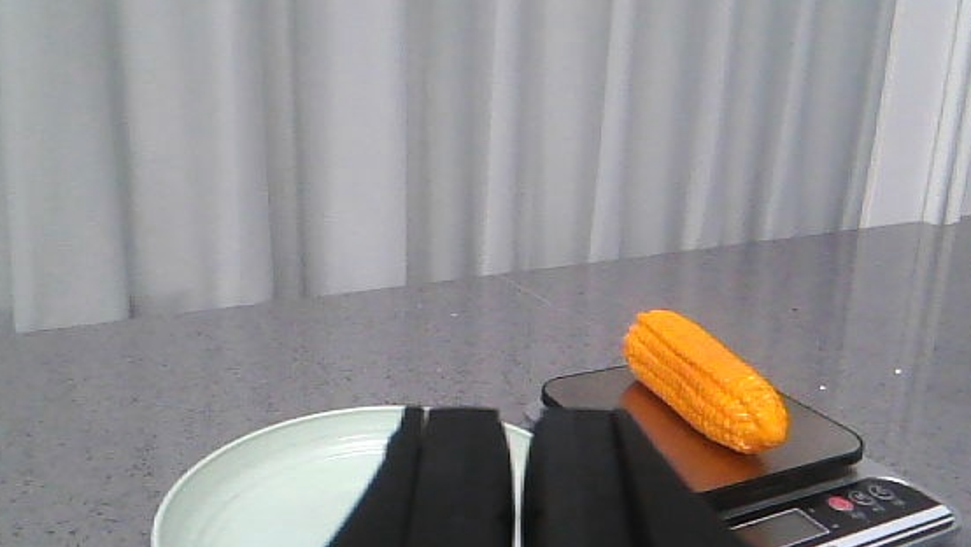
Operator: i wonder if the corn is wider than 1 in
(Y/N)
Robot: Y
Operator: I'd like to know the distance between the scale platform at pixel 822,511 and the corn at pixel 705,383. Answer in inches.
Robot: approx 3.2 in
